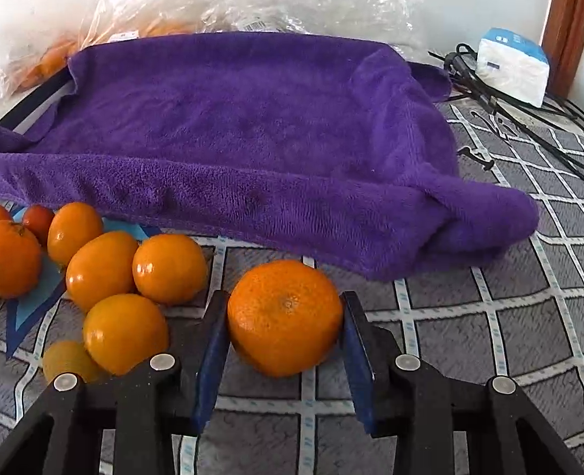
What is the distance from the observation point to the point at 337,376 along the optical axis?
119 mm

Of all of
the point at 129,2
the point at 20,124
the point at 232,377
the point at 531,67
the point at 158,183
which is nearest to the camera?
the point at 232,377

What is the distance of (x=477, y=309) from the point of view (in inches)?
5.21

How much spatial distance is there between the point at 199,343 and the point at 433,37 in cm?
49.4

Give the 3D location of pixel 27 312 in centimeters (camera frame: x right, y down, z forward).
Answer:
(-13.6, 4.2, 12.7)

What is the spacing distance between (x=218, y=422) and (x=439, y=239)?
118mm

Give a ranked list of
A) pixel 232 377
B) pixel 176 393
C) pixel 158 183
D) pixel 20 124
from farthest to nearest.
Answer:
pixel 20 124, pixel 158 183, pixel 232 377, pixel 176 393

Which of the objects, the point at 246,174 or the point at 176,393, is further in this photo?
the point at 246,174

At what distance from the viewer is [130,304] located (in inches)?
4.36

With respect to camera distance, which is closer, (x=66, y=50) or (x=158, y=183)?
(x=158, y=183)

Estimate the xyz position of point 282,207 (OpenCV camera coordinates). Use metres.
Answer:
(-0.004, -0.013, 0.141)

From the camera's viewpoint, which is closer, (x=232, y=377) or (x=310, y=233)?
(x=232, y=377)

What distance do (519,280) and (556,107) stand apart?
33.0cm

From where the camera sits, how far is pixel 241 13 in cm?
29.3

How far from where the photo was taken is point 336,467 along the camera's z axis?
9.7 centimetres

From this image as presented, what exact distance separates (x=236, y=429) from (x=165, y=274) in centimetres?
6.6

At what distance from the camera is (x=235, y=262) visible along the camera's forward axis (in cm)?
15.3

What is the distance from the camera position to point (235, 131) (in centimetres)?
21.1

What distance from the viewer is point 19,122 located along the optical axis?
0.211 m

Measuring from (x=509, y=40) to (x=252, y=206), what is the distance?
0.357 m

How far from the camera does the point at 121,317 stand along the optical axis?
0.349ft

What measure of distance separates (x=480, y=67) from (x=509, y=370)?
1.074ft

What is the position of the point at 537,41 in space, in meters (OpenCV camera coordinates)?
(0.410, -0.311, 0.356)
